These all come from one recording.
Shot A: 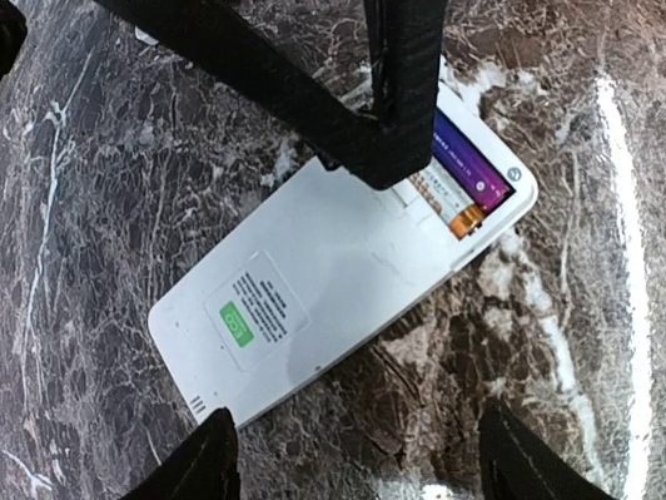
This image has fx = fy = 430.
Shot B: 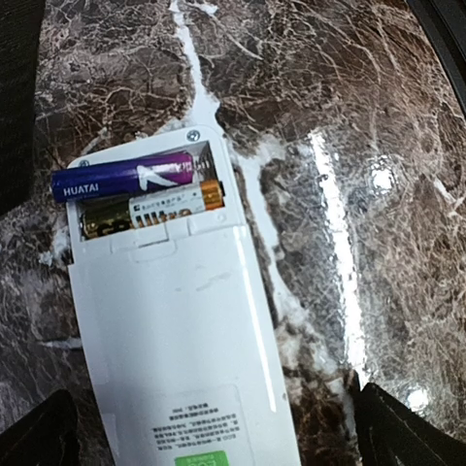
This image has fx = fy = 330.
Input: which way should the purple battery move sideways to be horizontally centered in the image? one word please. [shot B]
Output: right
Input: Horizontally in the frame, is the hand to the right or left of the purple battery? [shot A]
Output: left
